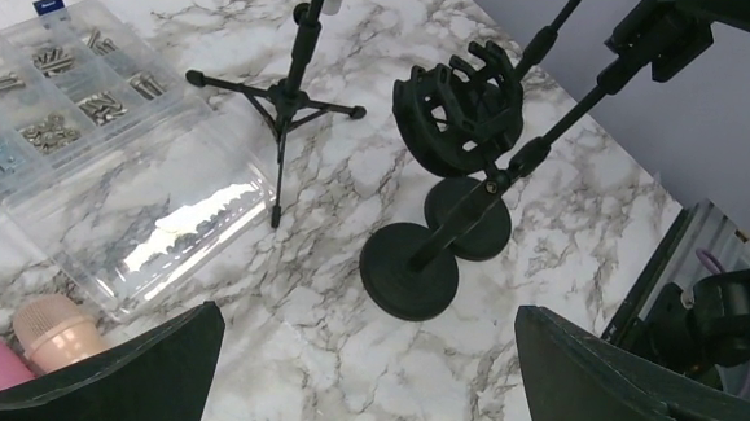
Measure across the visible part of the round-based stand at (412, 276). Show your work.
True span ~ 10.7 cm
Opposite edges: (371, 235), (445, 309)
Span in the image = sqrt((445 - 371)**2 + (309 - 235)**2) = 105 px
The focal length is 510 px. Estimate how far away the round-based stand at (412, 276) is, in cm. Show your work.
Depth = focal length * true span / span in the image = 510 * 10.7 / 105 = 52.0 cm
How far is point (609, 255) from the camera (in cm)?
66.9
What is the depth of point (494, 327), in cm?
55.4
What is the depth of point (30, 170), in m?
0.438
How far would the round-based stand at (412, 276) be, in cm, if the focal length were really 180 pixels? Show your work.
Depth = focal length * true span / span in the image = 180 * 10.7 / 105 = 18.3 cm
